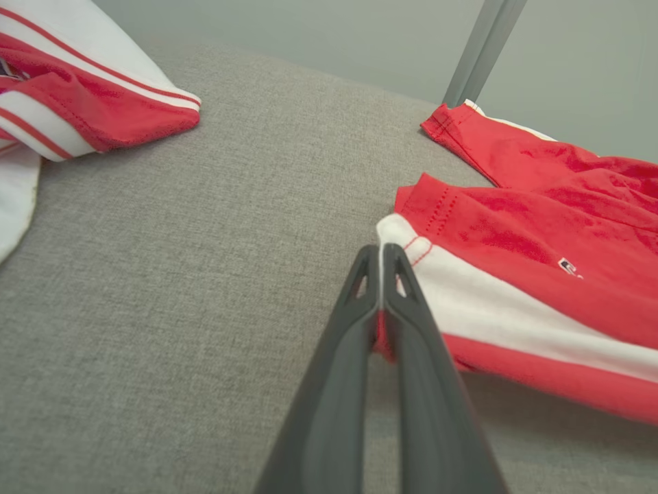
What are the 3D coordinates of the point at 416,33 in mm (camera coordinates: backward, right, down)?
(-566, 157, -384)

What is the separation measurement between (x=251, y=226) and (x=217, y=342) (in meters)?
0.061

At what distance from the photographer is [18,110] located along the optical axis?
0.151 m

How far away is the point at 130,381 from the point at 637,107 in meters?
0.919

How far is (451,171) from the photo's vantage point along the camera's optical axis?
0.241m

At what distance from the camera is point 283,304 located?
150mm

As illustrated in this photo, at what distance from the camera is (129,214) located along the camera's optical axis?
0.167 metres

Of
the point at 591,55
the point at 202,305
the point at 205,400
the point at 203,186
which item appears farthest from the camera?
the point at 591,55

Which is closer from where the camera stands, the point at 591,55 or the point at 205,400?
the point at 205,400

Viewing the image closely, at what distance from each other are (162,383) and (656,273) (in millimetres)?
274

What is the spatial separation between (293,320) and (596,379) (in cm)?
12.0

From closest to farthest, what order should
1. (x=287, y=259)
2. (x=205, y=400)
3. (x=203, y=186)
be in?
(x=205, y=400)
(x=287, y=259)
(x=203, y=186)

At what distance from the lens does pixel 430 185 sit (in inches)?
7.51

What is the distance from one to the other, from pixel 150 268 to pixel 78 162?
81 millimetres

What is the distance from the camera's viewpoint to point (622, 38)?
0.517 m

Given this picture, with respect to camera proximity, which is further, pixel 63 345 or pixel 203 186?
pixel 203 186

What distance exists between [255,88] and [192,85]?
0.046 metres

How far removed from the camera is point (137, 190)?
0.585 feet

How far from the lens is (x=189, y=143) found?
0.208 meters

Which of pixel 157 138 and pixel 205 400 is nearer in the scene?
pixel 205 400

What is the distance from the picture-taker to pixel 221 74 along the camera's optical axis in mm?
279

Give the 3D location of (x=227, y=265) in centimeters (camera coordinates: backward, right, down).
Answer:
(-15.8, -4.5, 0.8)

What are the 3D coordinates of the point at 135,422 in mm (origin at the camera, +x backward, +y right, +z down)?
(-118, -63, 58)
